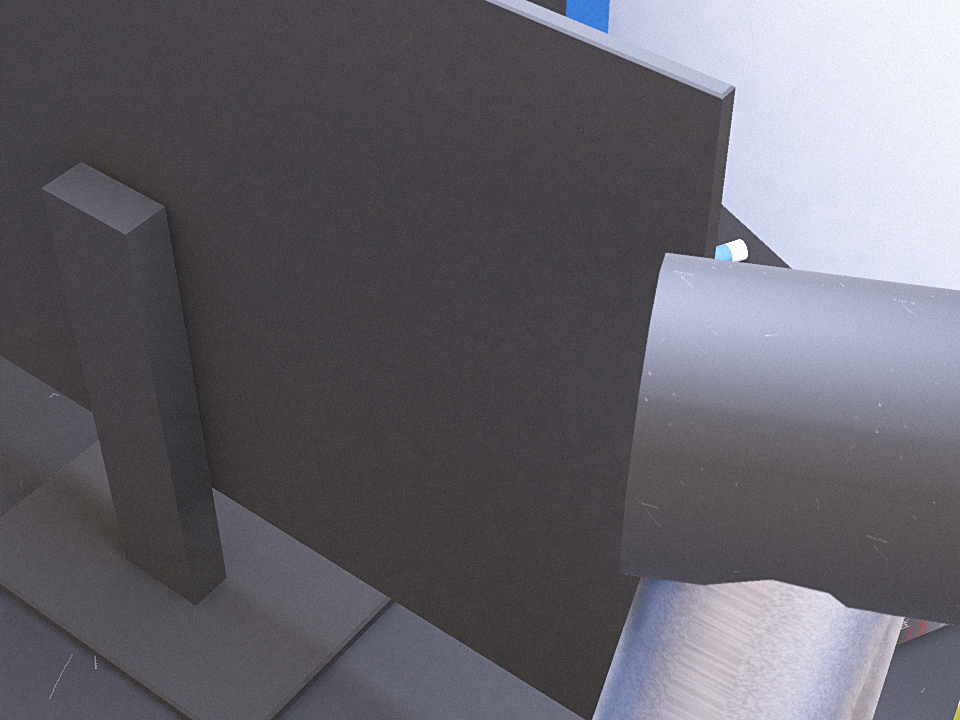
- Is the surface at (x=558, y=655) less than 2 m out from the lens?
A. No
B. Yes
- B
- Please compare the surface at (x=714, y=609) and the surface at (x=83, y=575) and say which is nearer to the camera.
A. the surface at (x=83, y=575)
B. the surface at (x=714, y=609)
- B
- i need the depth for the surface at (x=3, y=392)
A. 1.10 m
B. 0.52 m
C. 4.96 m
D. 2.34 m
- A
